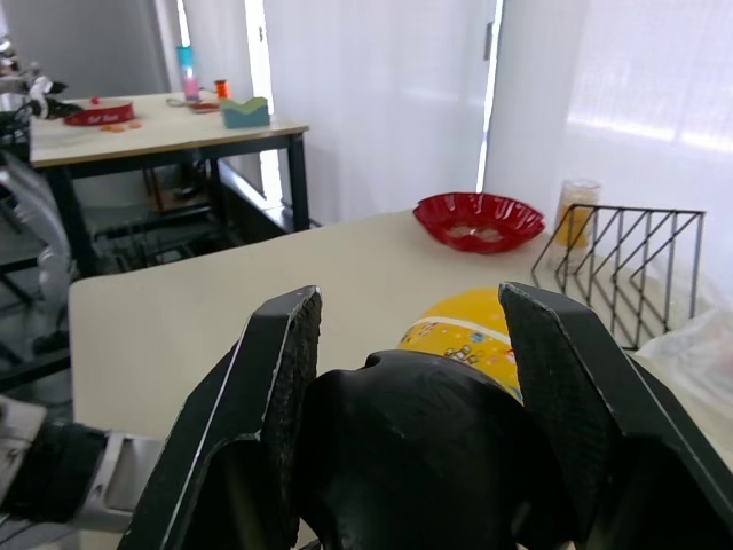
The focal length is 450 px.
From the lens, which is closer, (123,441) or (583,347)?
(583,347)

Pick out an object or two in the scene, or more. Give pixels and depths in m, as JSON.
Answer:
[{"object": "rounded black handle", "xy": [430, 447], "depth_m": 0.066}]

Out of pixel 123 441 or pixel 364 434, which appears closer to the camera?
pixel 364 434

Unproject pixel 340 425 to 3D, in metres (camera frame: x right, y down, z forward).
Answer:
(-0.004, 0.024, 0.071)

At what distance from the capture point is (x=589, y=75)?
84.2cm

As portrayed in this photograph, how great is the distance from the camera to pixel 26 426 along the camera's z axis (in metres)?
0.283

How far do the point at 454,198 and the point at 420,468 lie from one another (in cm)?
94.7

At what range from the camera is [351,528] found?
0.204 ft

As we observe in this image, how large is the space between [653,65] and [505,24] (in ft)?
1.181

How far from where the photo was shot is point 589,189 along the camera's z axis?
676 millimetres

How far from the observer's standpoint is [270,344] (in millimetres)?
69

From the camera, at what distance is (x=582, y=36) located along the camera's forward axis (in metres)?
0.838

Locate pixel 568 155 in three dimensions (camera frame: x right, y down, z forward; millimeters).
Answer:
(416, -240, 913)

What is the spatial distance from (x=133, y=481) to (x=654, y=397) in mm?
340

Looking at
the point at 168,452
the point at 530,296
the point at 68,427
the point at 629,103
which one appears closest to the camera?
the point at 168,452

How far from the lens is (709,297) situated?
0.631 metres

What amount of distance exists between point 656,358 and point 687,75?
1.589ft

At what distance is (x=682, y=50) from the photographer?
702 mm
